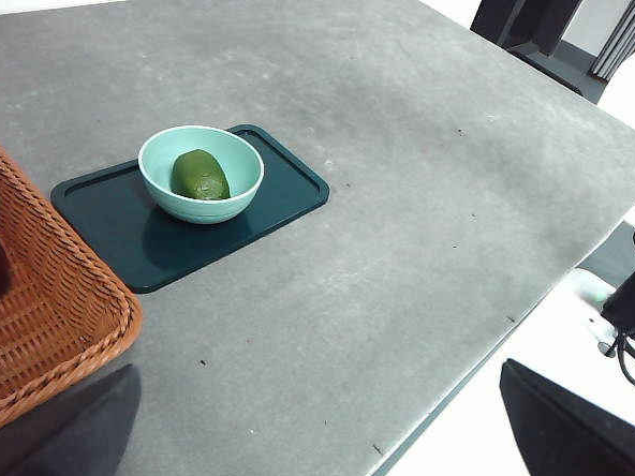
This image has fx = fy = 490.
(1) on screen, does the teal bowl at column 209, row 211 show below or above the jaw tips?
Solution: above
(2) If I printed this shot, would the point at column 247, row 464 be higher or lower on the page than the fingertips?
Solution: lower
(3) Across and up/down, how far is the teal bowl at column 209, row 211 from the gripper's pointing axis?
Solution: left 4.4 in; down 2.1 in
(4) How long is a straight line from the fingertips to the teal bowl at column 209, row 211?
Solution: 14.9 in
